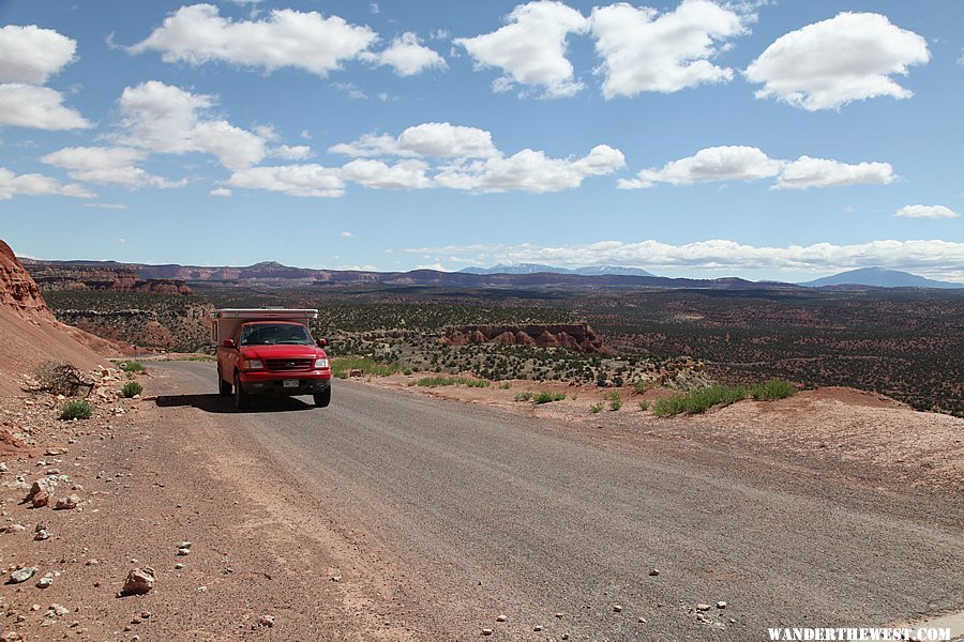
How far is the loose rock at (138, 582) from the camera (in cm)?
480.5
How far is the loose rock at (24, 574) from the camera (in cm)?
505.7
